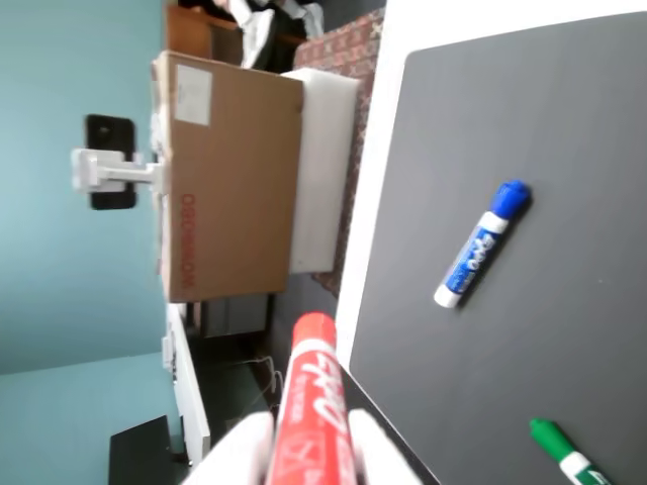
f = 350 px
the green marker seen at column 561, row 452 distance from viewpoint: 9 inches
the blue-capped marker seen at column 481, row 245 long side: 5 inches
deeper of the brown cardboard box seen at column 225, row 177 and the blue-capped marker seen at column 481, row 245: the brown cardboard box
